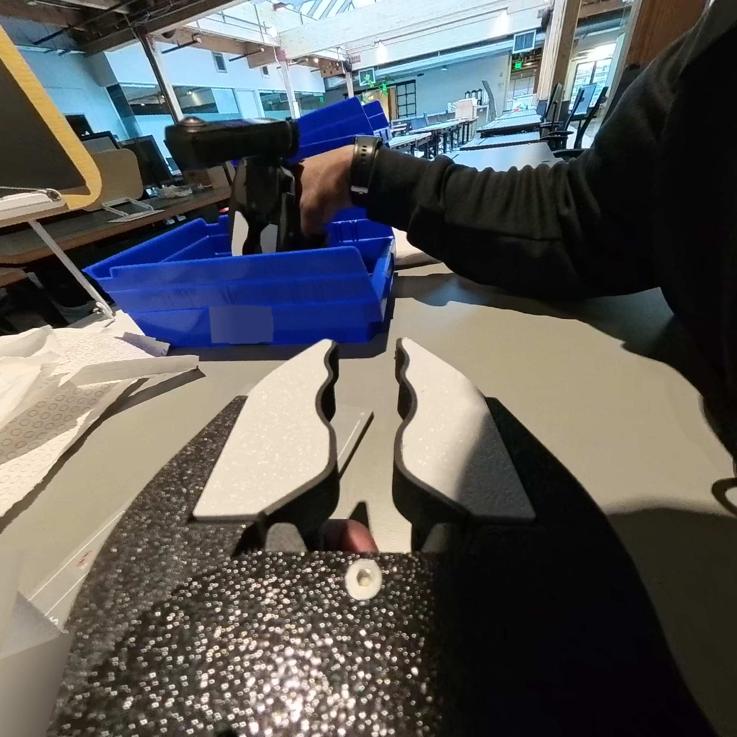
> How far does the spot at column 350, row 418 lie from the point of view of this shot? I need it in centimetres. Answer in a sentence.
Seen from the camera, the spot at column 350, row 418 lies at a depth of 23.9 centimetres.
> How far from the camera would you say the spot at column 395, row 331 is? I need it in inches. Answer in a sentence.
In camera coordinates, the spot at column 395, row 331 has a depth of 13.3 inches.
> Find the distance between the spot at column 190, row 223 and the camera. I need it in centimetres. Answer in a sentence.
The spot at column 190, row 223 sits 44.4 centimetres from the camera.
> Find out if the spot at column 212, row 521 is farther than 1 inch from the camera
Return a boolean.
True
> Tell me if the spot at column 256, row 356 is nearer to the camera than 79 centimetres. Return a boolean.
True
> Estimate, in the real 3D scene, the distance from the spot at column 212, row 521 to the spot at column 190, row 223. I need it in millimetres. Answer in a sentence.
The straight-line distance between the spot at column 212, row 521 and the spot at column 190, row 223 is 504 millimetres.
